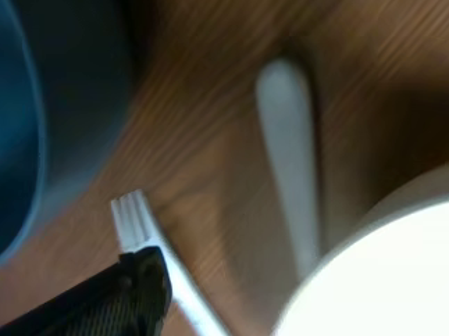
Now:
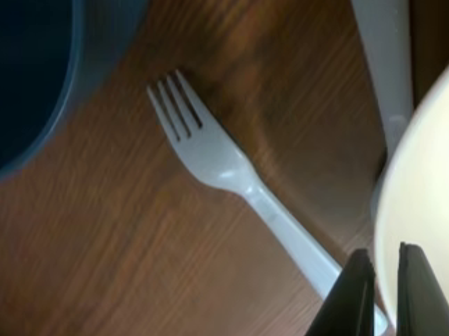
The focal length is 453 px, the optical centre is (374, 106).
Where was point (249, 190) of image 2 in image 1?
[183, 297]
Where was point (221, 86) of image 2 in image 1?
[171, 206]
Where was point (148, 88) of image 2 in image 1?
[112, 200]
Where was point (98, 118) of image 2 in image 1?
[71, 216]
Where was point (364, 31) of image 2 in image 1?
[282, 184]
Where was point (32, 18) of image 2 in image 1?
[34, 135]
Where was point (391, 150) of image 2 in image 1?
[301, 279]
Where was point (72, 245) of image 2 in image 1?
hidden
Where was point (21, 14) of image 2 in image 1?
[27, 130]
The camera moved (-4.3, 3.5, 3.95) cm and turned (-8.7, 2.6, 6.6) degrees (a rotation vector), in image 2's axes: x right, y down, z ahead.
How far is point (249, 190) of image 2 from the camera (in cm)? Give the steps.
Match in image 1: (183, 297)
Lens distortion: small
Corrected for the turn = (183, 297) rotated by (8.7, -2.6, -6.6) degrees = (188, 244)
Shift in x = 188 - 249 = -61 px
Pixels from centre = 188 - 374 = -186 px
Depth = (focal length · move right - pixels from centre · move ahead) / shift = (453 · (-4.3) - (-186) · 3.95) / (-61) = (-1947.9 - (-734.7)) / (-61) = -1213.2 / (-61) = 19.9 cm
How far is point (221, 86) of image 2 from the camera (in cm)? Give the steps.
Match in image 1: (171, 206)
Lens distortion: small
Corrected for the turn = (171, 206) rotated by (8.7, -2.6, -6.6) degrees = (160, 161)
Shift in y = 161 - 86 = 75 px
Pixels from centre = 161 - 106 = 55 px
Depth = (focal length · move down - pixels from centre · move ahead) / shift = (453 · 3.5 - 55 · 3.95) / 75 = (1585.5 - 217.25) / 75 = 1368.25 / 75 = 18.2 cm
